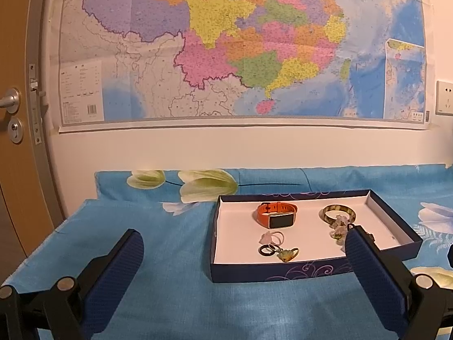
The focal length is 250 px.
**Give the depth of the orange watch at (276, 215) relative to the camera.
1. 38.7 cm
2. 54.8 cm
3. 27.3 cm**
1.

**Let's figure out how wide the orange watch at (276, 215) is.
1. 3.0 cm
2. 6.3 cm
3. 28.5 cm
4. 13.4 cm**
2.

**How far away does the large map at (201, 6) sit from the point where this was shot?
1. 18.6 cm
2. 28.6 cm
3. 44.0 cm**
3.

